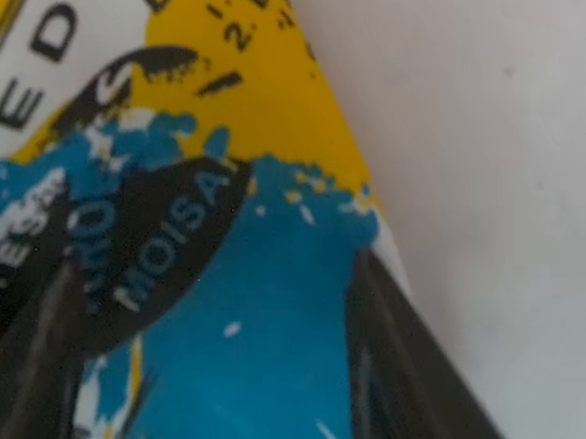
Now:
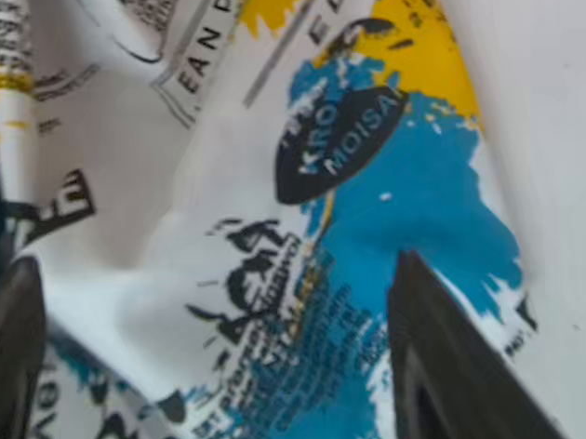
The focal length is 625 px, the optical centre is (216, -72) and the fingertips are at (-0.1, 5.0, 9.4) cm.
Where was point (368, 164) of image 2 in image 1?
[193, 287]
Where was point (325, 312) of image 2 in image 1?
out of view
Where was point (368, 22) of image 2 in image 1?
[145, 56]
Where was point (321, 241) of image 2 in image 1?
[132, 425]
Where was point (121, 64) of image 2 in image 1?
out of view
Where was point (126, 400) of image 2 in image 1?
out of view
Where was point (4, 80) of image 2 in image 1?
out of view
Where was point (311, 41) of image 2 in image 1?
[0, 128]
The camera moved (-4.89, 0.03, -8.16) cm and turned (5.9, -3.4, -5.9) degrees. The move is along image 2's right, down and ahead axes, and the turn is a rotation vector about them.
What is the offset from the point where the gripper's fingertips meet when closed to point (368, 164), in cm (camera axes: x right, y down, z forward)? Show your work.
In image 1: (193, 287)
Lens distortion: small
With the camera's turn undone = (193, 287) rotated by (-5.9, 3.4, 5.9) degrees = (187, 375)
Shift in y = 375 - 164 = 211 px
Pixels from centre = 375 - (-72) = 447 px
Depth = (focal length × move down - pixels from centre × move ahead) / shift = (625 × 0.03 - 447 × (-8.16)) / 211 = (18.75 - (-3647.52)) / 211 = 3666.27 / 211 = 17.4 cm
Right of the camera ≈ 4.2 cm
Down from the camera ≈ 6.1 cm
From the fingertips = (right, down, depth) - fingertips = (4.2, 6.1, 17.4) - (-0.1, 5.0, 9.4) = (4.3, 1.1, 8.0) cm
Between the fingers? no
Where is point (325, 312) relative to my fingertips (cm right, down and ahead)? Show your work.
In image 1: out of view, so can't triangulate
Depth by eye ≈ 17.1 cm
Right of the camera ≈ 3.0 cm
Down from the camera ≈ 9.8 cm
From the fingertips = (right, down, depth) - fingertips = (3.0, 9.8, 17.1) - (-0.1, 5.0, 9.4) = (3.1, 4.8, 7.7) cm
Between the fingers? no
